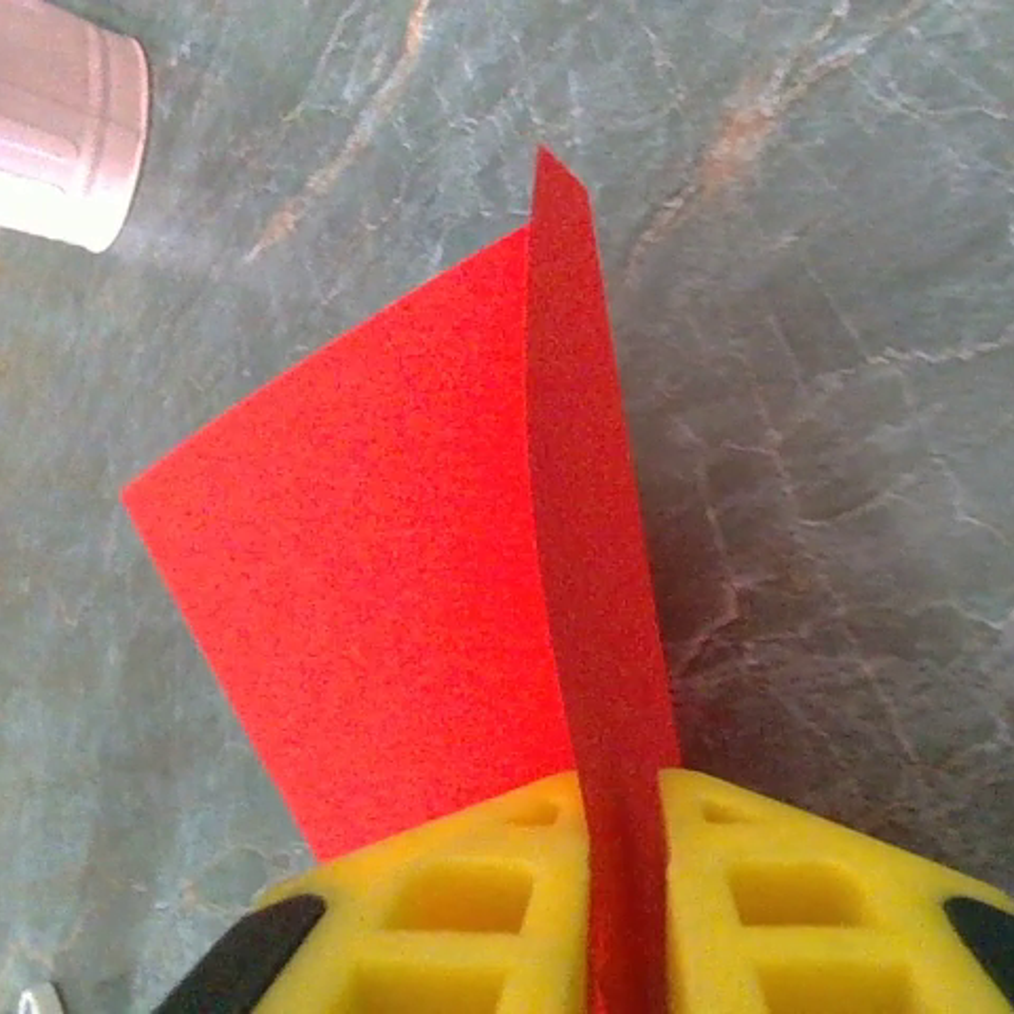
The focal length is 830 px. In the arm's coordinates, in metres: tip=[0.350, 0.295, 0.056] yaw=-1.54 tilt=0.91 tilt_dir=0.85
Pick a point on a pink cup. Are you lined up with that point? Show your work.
Pink cup: at (45, 89)
Going straight down, the gripper lands at: (804, 763)
Error right in the image ≈ -0.288 m
Error up in the image ≈ 0.211 m
Image right, in the arm's axes = (cos(yaw), sin(yaw)) = (cos(-1.54), sin(-1.54)) = (0.031, -1.000)
Image up, in the arm's axes = (-sin(yaw), cos(yaw)) = (1.000, 0.031)
Move = error right × image right + error up × image up = -0.288 × (0.031, -1.000) + 0.211 × (1.000, 0.031) = (0.202, 0.295) m
Goal = tip + move = (0.350, 0.295) + (0.202, 0.295) = (0.552, 0.590) m
Length of the move = √(0.202² + 0.295²) = 0.358 m
Lined up (within 0.02 m)? 0.358 ≥ 0.02, so no
